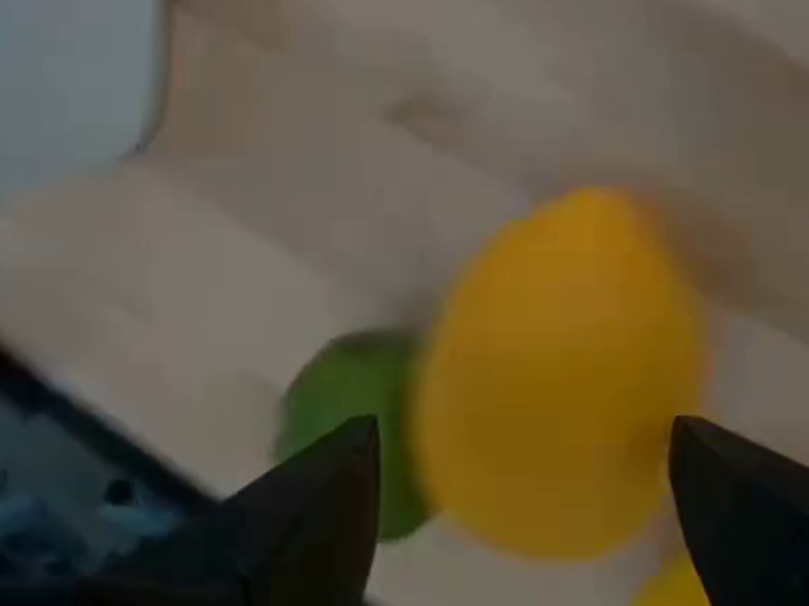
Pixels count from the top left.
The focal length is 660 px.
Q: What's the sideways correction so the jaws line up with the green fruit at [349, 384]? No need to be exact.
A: 4 cm to the left, approximately.
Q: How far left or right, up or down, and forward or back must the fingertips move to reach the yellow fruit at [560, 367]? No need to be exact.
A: The fingertips need to go 1 cm to the right, 1 cm up and 1 cm forward.
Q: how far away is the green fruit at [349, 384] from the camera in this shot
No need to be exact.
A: 16 cm, roughly.
